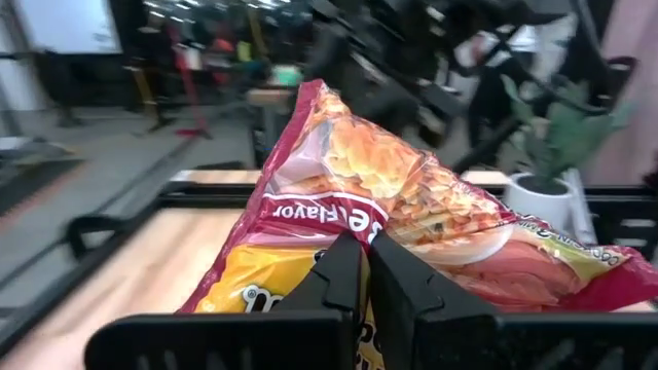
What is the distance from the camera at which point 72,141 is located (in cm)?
378.0

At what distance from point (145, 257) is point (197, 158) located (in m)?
2.904

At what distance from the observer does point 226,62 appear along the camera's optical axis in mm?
3852

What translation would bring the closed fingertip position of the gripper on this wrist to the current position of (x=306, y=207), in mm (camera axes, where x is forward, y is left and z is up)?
(2, 19, 13)

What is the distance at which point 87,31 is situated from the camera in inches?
157.93

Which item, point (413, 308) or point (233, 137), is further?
point (233, 137)

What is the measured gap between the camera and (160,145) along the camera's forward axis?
360.0 cm

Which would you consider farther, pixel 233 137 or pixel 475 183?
pixel 233 137

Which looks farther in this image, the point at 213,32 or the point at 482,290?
the point at 213,32

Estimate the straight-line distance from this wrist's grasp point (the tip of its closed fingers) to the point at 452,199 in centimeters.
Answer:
3.9

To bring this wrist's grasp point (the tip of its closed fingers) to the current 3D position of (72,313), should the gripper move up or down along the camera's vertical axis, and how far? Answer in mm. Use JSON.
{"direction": "down", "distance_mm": 134}

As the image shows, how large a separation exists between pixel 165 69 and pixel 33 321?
4.289 meters

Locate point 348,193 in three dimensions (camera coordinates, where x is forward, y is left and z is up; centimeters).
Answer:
(11.1, -0.5, -0.2)

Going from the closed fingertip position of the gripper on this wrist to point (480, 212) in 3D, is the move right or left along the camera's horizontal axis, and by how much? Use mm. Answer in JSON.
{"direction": "right", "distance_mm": 44}

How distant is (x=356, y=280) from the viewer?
0.071 metres

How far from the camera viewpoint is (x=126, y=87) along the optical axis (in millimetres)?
4502

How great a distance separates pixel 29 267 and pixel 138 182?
108.2 cm

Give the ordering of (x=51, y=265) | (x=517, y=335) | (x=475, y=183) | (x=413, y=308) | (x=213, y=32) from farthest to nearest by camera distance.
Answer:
(x=213, y=32) > (x=51, y=265) > (x=475, y=183) > (x=413, y=308) > (x=517, y=335)

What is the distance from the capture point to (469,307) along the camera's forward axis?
0.059 m

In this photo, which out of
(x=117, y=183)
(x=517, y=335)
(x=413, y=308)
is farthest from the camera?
(x=117, y=183)

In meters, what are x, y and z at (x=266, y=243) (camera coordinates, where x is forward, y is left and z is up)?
(0.108, 0.021, -0.018)

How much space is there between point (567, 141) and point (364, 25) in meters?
0.355

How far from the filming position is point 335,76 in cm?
31.0

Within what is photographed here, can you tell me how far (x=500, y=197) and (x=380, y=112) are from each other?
445 millimetres

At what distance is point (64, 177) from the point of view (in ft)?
9.473

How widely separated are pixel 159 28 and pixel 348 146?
456.1 centimetres

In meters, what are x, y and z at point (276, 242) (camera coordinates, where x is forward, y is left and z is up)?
(0.108, 0.018, -0.017)
